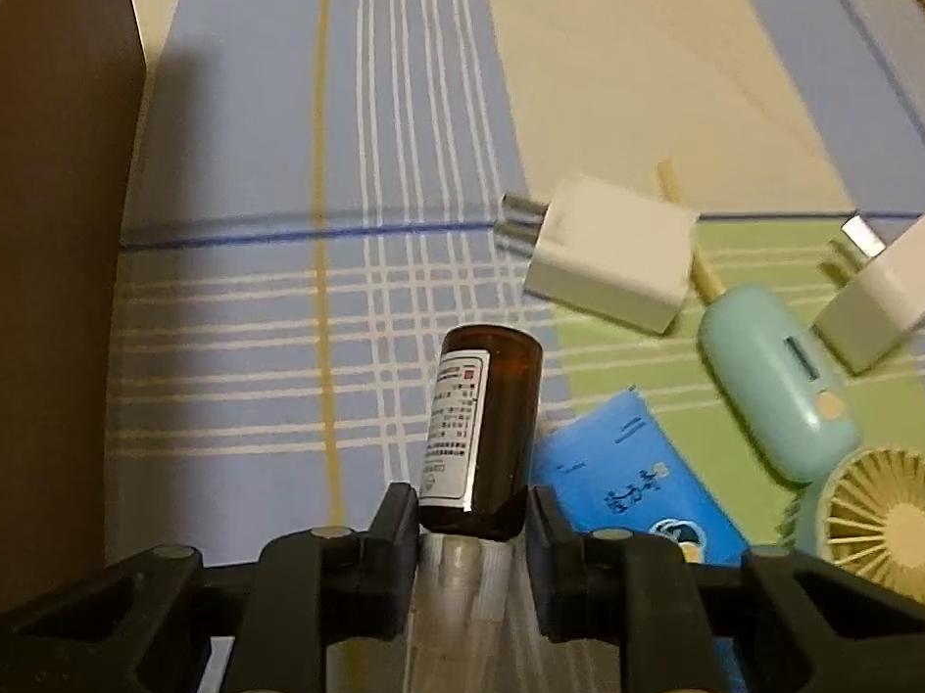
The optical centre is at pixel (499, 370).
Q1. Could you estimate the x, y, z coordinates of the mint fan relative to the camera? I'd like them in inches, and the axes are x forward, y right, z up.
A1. (7.2, 4.8, -2.4)

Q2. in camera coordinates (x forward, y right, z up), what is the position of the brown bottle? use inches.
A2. (5.9, 0.0, -0.9)

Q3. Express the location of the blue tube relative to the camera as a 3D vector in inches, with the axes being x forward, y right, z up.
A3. (8.4, 1.9, -2.1)

